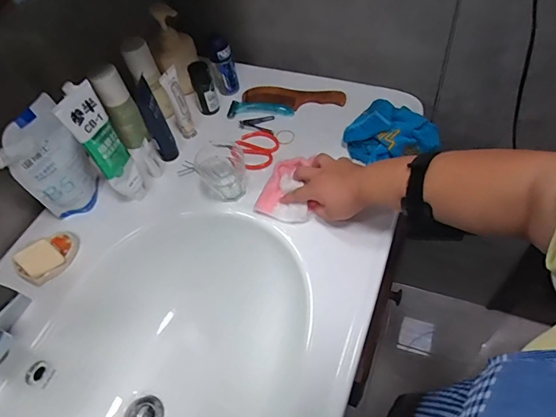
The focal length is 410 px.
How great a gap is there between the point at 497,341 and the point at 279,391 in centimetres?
87.3

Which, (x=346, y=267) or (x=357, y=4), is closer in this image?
(x=346, y=267)

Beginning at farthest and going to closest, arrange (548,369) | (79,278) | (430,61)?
(430,61) → (79,278) → (548,369)

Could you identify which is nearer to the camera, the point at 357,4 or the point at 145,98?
the point at 145,98

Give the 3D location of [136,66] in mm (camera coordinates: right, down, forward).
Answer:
(-219, -222, 655)

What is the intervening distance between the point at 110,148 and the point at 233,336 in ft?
1.22

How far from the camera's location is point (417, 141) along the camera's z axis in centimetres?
58.4

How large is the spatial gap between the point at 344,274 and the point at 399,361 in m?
0.88

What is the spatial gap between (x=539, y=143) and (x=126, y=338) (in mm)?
810

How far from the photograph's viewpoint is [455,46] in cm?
67.5

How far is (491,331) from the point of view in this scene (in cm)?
126.9

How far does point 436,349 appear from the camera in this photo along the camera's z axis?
1310mm

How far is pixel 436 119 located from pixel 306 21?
1.051 ft

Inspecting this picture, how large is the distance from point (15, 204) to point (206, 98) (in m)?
0.33

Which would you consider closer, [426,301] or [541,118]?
[541,118]

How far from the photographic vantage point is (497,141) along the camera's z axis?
0.80m

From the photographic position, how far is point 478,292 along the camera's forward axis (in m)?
1.26

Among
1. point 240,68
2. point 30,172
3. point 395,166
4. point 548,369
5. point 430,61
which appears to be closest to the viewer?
point 548,369

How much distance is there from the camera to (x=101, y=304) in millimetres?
657

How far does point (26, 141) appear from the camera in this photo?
21.00 inches

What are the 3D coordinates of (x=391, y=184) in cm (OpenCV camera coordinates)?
(13.1, -2.8, 46.7)

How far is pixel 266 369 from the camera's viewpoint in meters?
0.72

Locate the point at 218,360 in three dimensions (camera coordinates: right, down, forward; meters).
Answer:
(-0.100, 0.258, 0.709)
